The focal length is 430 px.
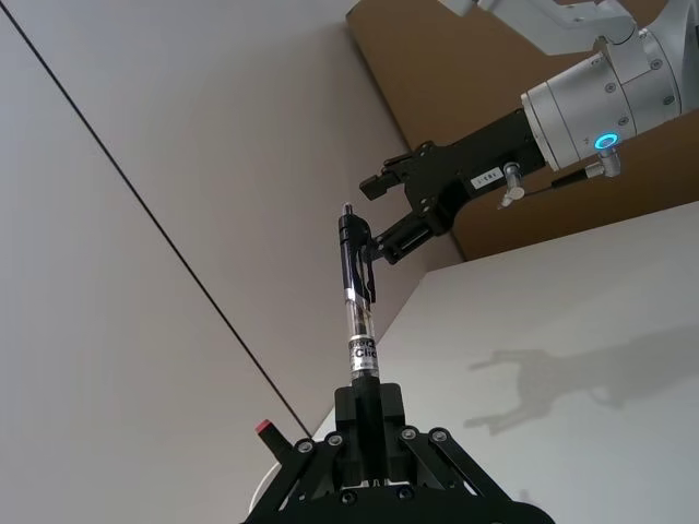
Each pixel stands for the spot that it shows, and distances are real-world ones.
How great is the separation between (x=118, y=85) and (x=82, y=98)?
0.047 meters

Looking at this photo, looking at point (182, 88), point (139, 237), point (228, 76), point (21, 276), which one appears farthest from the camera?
point (228, 76)

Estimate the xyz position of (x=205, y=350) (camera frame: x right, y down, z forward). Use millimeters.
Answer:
(-169, 110, 498)

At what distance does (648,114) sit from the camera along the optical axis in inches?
9.90

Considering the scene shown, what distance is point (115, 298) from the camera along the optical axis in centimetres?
44.0

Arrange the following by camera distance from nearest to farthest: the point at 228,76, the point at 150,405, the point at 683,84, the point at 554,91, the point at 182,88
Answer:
the point at 683,84, the point at 554,91, the point at 150,405, the point at 182,88, the point at 228,76

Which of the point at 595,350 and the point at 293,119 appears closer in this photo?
the point at 595,350

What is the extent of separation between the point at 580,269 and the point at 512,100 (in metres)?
0.308

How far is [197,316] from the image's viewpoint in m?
0.500

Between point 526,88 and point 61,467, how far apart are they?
78.3 cm

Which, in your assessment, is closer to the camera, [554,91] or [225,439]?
[554,91]

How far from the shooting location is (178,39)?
56.4 cm

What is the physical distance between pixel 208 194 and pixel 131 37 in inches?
8.19

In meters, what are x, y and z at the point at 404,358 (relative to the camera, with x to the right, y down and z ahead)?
(0.078, 0.151, 0.632)

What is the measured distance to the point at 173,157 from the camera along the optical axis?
1.723 ft

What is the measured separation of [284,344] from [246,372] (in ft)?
0.224

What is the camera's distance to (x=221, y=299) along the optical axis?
0.528m

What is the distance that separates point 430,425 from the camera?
0.482 m

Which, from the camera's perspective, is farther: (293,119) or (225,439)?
(293,119)

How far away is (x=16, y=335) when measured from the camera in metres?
0.374

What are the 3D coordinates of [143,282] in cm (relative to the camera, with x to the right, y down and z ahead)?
(-22.6, 2.9, 46.5)

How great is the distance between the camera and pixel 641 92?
0.244 m

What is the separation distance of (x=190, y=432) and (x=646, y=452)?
0.426m
